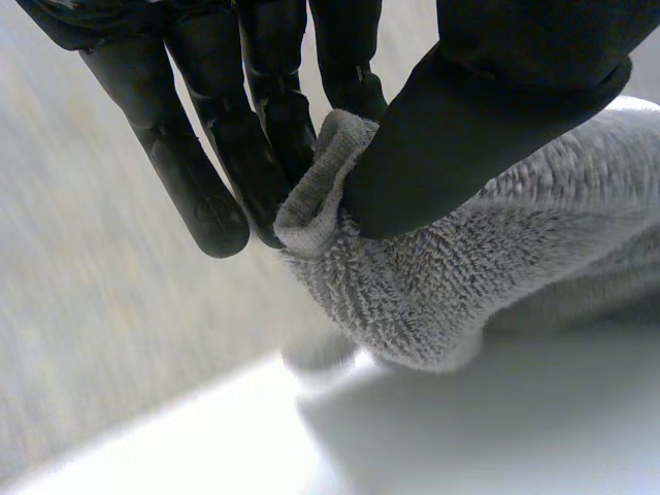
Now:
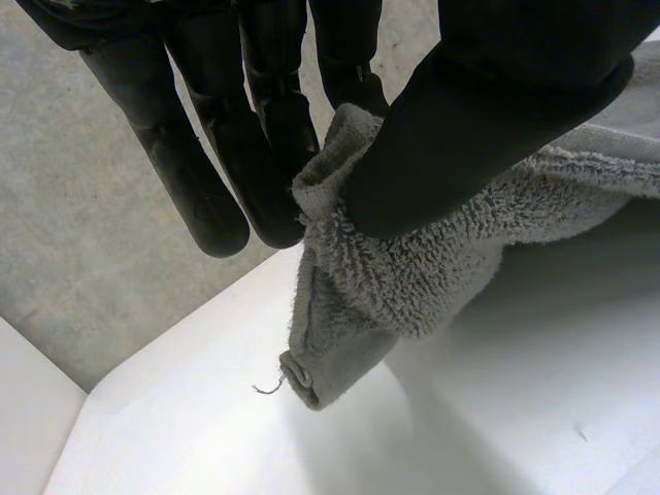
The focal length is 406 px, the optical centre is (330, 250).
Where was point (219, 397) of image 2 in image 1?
out of view
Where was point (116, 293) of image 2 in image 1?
[46, 409]
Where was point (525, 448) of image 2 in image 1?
out of view
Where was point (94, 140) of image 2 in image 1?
[75, 243]
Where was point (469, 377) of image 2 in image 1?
out of view
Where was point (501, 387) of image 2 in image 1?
out of view
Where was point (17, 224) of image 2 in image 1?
out of view
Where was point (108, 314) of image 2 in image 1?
[29, 432]
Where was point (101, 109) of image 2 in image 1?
[92, 214]
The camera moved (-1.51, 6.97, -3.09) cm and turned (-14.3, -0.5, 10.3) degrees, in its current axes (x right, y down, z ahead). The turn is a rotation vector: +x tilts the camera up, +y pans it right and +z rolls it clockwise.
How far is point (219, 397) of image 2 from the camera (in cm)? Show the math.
Same point in image 1: out of view, so can't triangulate
Depth by eye ≈ 38.1 cm
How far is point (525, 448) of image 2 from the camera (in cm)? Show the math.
Same point in image 1: out of view, so can't triangulate
Depth by eye ≈ 18.9 cm
